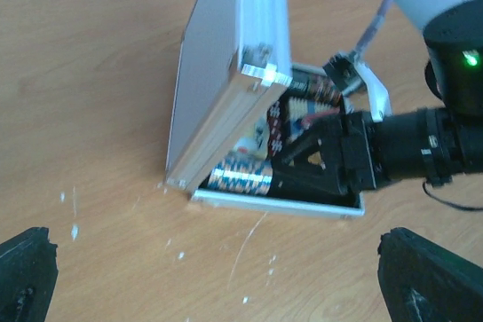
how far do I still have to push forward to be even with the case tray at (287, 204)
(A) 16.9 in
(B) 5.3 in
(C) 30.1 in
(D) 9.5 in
D
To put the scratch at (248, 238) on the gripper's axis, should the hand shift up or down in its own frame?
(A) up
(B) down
B
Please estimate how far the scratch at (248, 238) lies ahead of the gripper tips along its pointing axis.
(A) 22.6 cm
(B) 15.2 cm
A
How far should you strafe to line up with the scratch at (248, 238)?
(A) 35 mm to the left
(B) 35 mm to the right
B
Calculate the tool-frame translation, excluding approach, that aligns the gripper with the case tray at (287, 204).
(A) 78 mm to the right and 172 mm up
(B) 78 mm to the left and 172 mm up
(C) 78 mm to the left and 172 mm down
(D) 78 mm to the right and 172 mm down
D
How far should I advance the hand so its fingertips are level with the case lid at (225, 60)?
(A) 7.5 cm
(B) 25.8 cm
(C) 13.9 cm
C
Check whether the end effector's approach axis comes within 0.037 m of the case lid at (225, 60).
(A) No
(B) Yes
B
